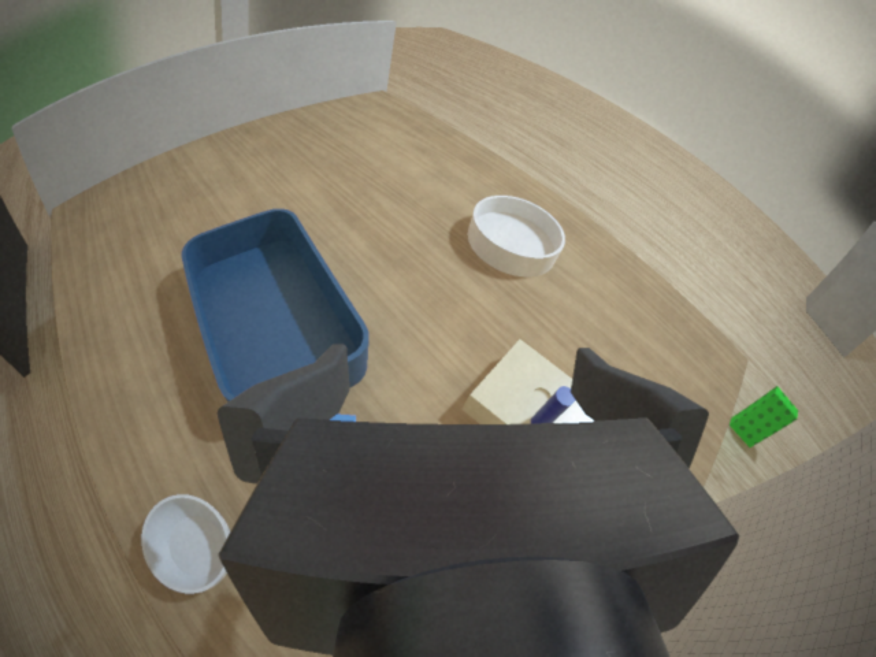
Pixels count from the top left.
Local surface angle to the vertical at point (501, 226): 90°
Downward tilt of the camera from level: 52°
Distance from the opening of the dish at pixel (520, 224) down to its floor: 29 millimetres
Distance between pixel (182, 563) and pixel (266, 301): 284 millimetres
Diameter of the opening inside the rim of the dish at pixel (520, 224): 126 millimetres
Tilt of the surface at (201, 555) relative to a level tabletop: 0°
